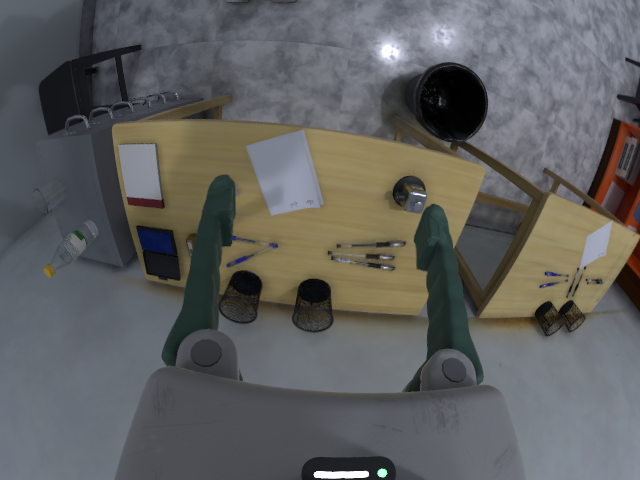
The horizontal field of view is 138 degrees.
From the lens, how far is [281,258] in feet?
1.951

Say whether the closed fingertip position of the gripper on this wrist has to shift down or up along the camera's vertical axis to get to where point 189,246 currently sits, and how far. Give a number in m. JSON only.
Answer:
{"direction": "down", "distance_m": 0.036}

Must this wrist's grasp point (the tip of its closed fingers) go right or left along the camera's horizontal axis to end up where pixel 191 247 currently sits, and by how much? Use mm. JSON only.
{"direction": "left", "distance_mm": 293}

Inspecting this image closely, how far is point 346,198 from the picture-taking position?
50.8 cm

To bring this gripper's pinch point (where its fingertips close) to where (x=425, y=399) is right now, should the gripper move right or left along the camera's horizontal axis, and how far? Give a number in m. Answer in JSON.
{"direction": "right", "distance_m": 0.019}

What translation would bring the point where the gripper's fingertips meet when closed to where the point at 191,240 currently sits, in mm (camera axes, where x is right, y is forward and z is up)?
(-289, 363, -22)

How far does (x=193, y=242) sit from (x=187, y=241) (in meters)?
0.014

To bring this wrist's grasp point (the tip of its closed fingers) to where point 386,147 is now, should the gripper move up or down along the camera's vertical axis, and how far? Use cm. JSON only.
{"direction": "up", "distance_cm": 14.5}

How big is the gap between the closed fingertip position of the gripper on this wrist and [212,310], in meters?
0.109

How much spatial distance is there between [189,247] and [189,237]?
0.89 inches

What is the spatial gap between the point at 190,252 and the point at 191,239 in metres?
0.035

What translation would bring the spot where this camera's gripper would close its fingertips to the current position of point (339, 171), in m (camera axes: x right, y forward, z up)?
(0.029, 0.302, 0.105)

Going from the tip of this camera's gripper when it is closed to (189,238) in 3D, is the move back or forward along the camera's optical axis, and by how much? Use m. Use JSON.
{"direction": "forward", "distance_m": 0.366}

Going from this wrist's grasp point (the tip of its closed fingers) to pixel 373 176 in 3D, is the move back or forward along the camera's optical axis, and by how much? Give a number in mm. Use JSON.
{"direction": "forward", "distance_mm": 305}

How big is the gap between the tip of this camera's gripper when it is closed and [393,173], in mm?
344

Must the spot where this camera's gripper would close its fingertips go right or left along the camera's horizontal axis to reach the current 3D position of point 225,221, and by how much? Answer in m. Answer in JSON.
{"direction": "left", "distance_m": 0.057}

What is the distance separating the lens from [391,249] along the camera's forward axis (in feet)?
1.883

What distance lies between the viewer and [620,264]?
599 millimetres

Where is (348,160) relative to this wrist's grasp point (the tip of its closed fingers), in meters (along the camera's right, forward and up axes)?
(0.045, 0.289, 0.123)

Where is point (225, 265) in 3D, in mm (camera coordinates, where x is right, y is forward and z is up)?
(-228, 612, -61)
